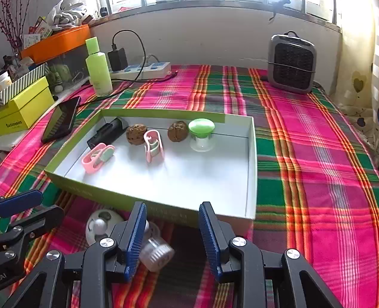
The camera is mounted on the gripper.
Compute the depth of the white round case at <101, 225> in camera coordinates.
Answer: 0.143 m.
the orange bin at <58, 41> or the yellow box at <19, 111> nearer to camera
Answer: The yellow box is nearer the lens.
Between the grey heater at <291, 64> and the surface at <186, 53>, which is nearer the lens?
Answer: Going with the grey heater at <291, 64>.
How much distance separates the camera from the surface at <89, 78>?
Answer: The surface at <89, 78> sits about 0.555 m away.
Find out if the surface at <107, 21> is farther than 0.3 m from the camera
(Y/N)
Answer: Y
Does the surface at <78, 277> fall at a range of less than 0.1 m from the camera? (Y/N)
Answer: Y
